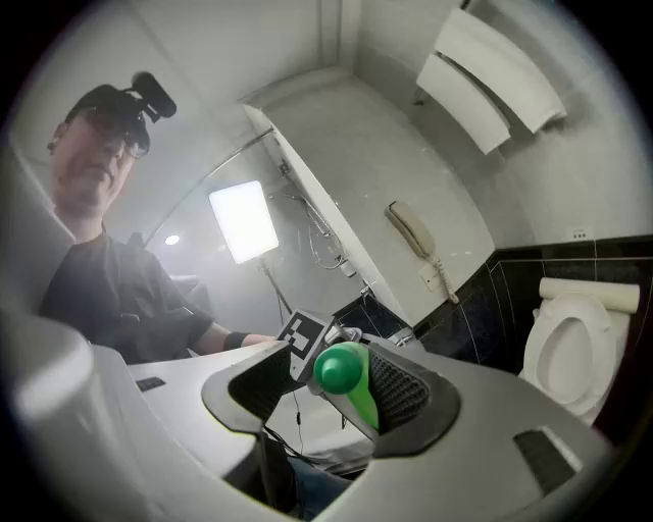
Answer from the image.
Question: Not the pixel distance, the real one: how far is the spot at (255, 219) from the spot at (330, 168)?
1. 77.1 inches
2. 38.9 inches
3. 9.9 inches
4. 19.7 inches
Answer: 4.

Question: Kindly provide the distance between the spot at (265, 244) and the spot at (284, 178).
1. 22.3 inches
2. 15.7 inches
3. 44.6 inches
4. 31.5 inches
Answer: 1.

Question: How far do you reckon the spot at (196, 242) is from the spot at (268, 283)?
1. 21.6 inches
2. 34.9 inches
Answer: 2.

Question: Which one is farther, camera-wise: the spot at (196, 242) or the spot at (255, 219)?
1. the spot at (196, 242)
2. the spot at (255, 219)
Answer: 1.

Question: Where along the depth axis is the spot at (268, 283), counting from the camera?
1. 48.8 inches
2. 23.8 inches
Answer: 1.

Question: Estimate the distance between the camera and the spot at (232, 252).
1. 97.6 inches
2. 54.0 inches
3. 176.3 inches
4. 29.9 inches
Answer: 4.

